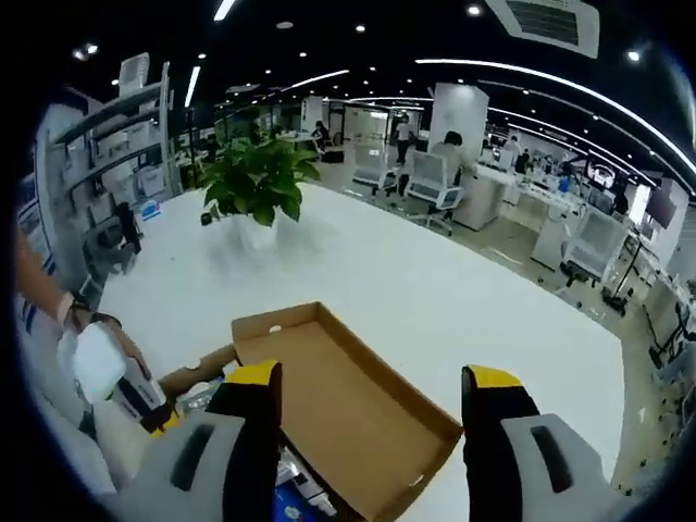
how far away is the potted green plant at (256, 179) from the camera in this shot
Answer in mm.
around 476 millimetres
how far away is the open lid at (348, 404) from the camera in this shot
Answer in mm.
around 255 millimetres
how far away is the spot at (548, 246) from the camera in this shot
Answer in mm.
around 1987 millimetres
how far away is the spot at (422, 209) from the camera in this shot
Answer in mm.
around 2640 millimetres
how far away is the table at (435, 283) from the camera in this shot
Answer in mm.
around 575 millimetres
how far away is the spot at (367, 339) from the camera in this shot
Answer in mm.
around 420 millimetres
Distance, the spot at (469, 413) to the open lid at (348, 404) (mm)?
around 220 millimetres
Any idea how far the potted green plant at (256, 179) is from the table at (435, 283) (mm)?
around 517 millimetres
